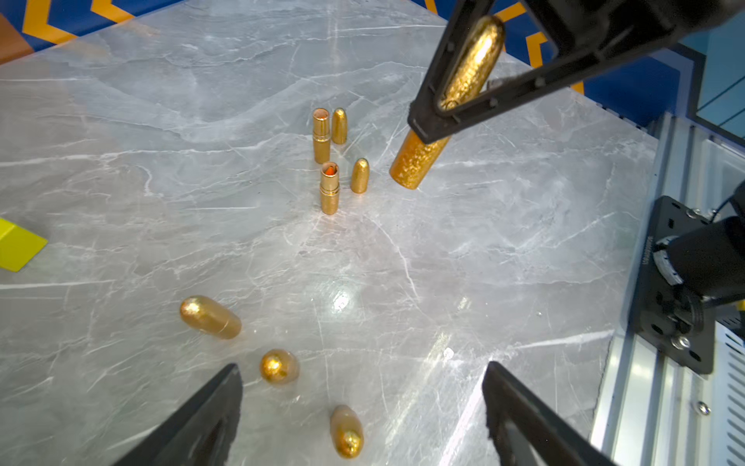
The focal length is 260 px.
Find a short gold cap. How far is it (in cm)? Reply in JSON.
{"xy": [361, 173], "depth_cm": 27.0}
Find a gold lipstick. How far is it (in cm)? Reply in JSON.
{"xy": [417, 156], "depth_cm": 13.0}
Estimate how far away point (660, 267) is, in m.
0.280
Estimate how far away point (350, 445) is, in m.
0.135
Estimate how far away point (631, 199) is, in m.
0.337
